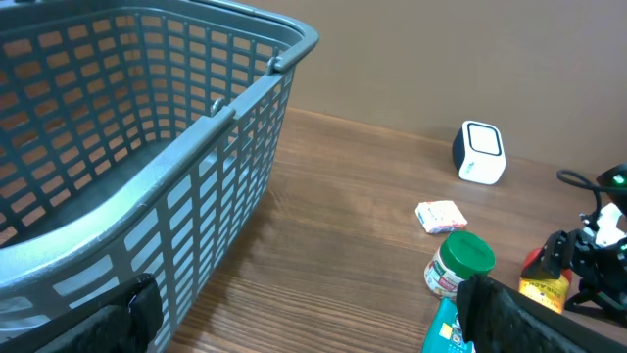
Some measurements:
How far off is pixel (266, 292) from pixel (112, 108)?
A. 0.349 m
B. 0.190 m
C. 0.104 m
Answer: A
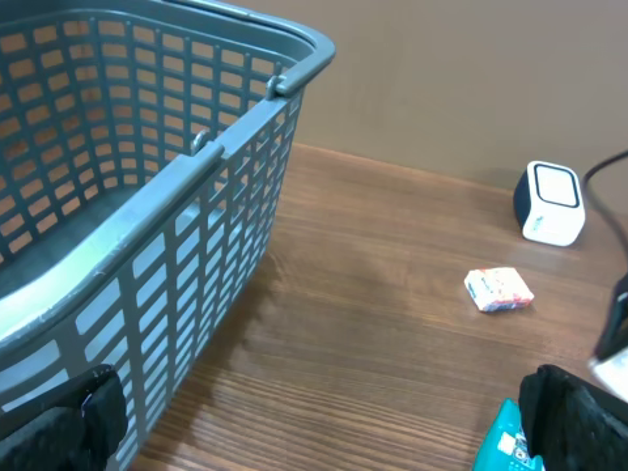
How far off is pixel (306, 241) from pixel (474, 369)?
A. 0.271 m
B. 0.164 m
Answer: A
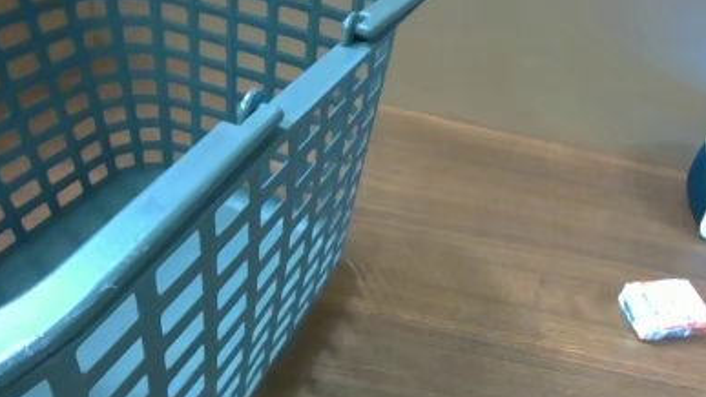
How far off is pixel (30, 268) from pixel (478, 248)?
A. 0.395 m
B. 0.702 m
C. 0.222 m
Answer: A
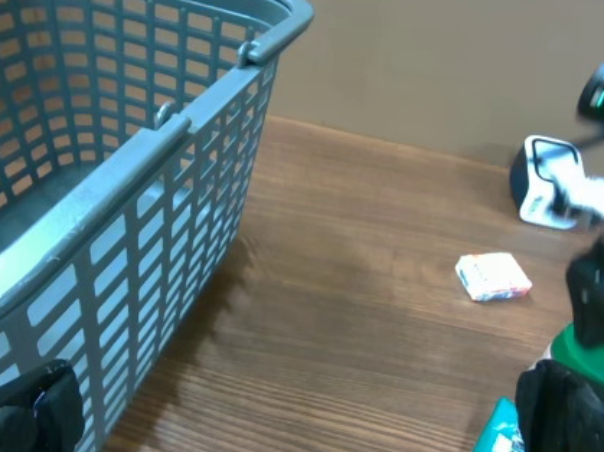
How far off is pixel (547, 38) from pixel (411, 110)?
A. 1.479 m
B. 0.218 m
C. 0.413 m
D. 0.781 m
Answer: B
